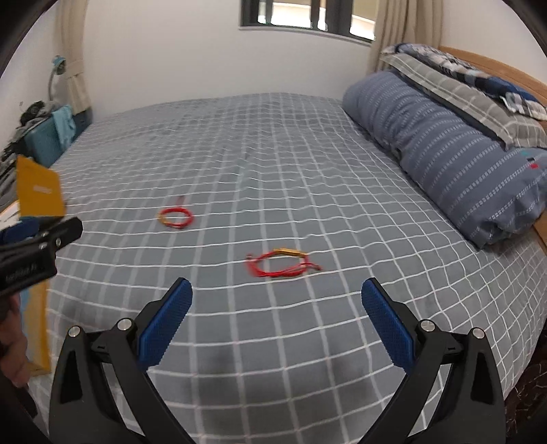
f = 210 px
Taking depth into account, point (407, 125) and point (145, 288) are 70.7 cm apart.
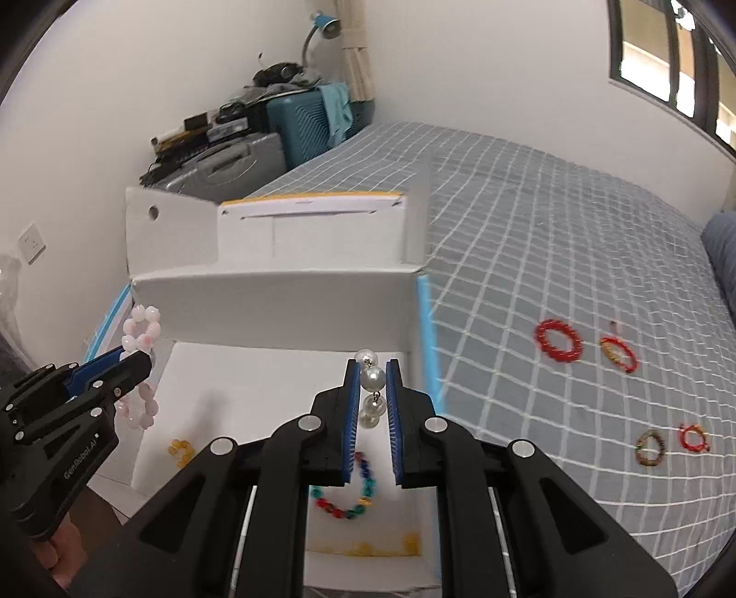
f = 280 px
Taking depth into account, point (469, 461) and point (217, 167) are 86.7 cm apart.
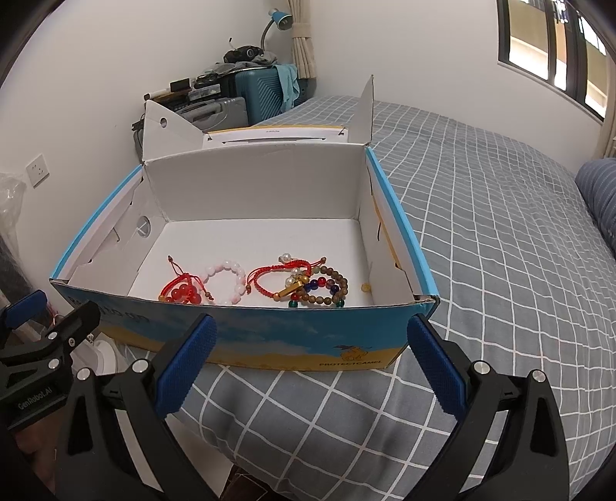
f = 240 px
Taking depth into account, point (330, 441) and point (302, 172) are 30.7 cm apart.
